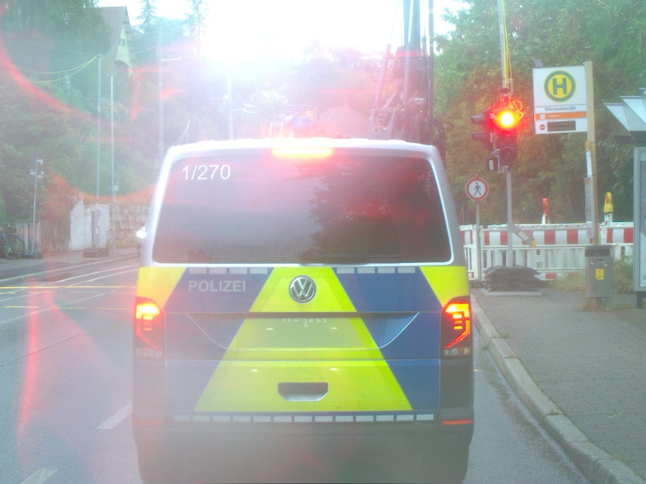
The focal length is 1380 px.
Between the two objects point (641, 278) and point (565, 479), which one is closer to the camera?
point (565, 479)

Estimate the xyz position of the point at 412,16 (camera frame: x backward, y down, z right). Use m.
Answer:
(-57.90, -9.39, 3.74)

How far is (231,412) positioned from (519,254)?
15998 millimetres

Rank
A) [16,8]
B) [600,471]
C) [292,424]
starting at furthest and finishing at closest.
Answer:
[16,8], [600,471], [292,424]

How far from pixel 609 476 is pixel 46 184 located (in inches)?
1444

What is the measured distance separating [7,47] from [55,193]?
309 inches

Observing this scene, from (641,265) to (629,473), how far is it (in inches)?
608

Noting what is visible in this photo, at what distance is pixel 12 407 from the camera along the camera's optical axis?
433 inches

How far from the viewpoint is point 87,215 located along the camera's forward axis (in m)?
47.0

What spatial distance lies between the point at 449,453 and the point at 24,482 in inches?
102

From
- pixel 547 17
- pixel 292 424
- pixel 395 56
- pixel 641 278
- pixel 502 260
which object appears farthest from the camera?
pixel 395 56

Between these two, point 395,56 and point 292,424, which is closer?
point 292,424

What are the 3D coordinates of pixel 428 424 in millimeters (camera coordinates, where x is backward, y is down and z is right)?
(-7029, 923, 538)

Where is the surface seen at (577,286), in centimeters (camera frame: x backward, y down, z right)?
(-2330, 75, 428)

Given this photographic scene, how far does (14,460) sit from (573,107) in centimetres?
1217

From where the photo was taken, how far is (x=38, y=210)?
4231cm

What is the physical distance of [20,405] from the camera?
11228 mm

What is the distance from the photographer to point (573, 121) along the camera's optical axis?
19.1 m

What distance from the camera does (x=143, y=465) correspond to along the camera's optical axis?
7.05 metres

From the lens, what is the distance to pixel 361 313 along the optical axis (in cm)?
700

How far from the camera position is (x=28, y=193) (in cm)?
4227

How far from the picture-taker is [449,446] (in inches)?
275

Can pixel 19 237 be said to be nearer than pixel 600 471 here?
No
